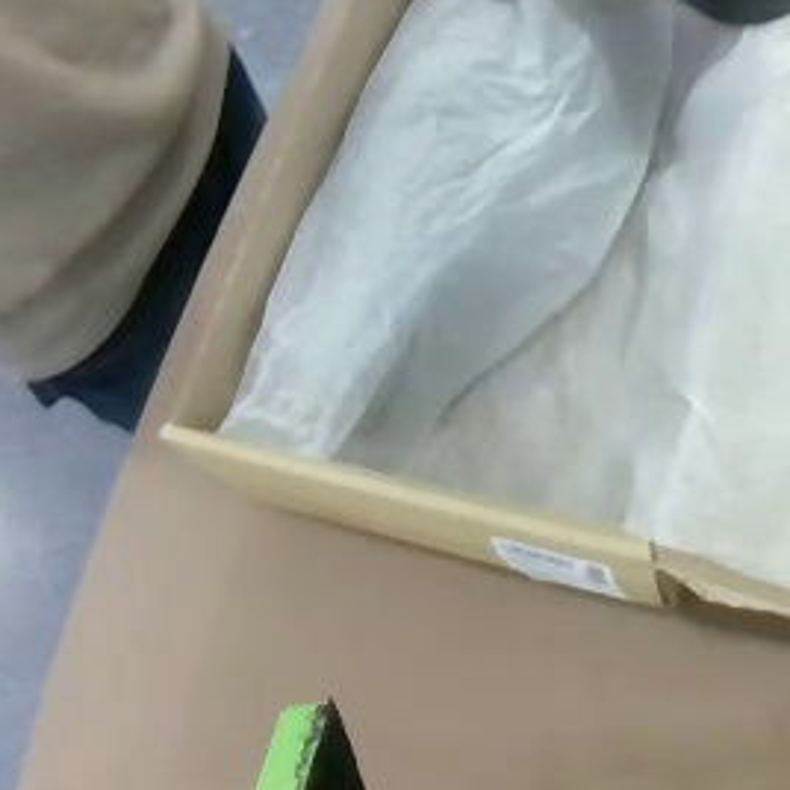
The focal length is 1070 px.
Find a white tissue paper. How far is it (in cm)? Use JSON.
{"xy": [484, 175], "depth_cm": 47.7}
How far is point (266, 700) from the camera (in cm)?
49.8
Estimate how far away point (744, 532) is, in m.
0.39
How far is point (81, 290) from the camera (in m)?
0.70
